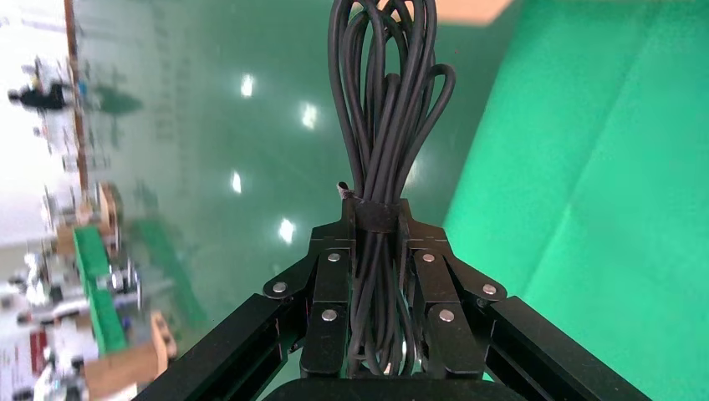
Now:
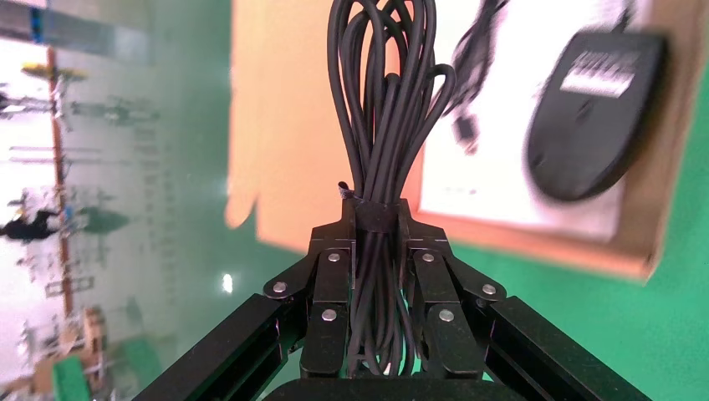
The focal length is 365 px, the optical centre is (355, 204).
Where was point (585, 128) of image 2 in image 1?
out of view
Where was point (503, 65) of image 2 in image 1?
out of view
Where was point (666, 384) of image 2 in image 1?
out of view
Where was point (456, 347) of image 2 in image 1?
on the gripper
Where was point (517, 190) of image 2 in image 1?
out of view
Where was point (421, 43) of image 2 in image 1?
moved
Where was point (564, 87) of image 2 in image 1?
out of view
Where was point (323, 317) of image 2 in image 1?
on the gripper
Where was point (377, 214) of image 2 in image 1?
moved
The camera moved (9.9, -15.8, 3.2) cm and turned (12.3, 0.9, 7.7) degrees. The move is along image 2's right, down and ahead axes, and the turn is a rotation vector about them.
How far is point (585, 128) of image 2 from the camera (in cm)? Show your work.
Match in image 1: out of view, so can't triangulate
Estimated depth ≈ 20.9 cm
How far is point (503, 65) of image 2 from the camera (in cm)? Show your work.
Match in image 1: out of view, so can't triangulate
Estimated depth ≈ 25.1 cm
